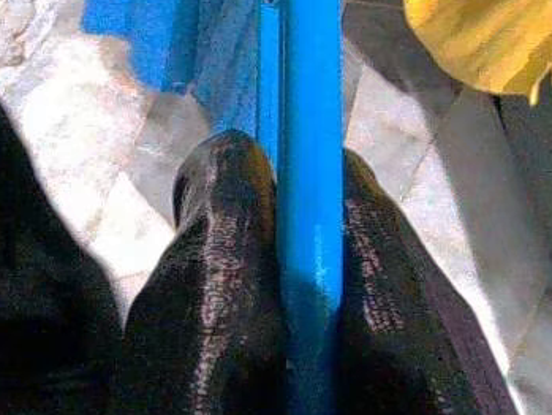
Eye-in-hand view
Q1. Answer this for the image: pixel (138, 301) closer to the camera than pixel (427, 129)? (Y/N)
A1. Y

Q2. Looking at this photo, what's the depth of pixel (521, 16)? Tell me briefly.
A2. The camera sees pixel (521, 16) at a depth of 722 mm.

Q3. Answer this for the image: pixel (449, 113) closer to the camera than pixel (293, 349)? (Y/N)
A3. N

